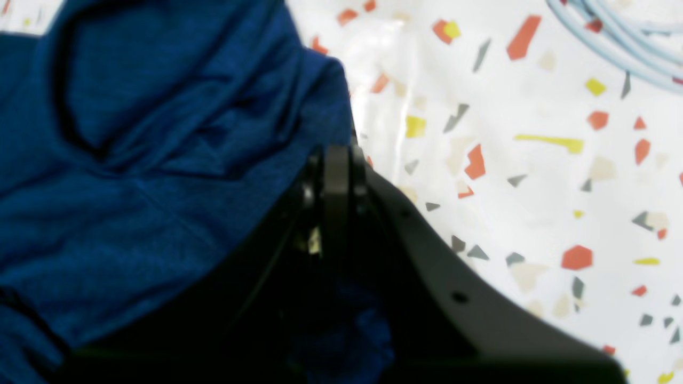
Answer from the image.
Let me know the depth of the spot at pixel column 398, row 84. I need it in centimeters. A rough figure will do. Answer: The camera sees the spot at pixel column 398, row 84 at a depth of 14 centimeters.
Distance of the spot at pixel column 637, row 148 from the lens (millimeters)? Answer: The estimated depth of the spot at pixel column 637, row 148 from the camera is 129 millimeters.
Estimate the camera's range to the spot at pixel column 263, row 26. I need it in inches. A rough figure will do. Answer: The range from the camera to the spot at pixel column 263, row 26 is 5 inches.
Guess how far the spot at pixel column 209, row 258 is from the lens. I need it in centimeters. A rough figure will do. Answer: The distance between the lens and the spot at pixel column 209, row 258 is 13 centimeters.
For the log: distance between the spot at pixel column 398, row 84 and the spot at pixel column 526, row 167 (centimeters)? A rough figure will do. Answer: The Euclidean distance from the spot at pixel column 398, row 84 to the spot at pixel column 526, row 167 measures 7 centimeters.
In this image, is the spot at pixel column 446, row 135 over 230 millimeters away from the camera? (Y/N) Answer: N.
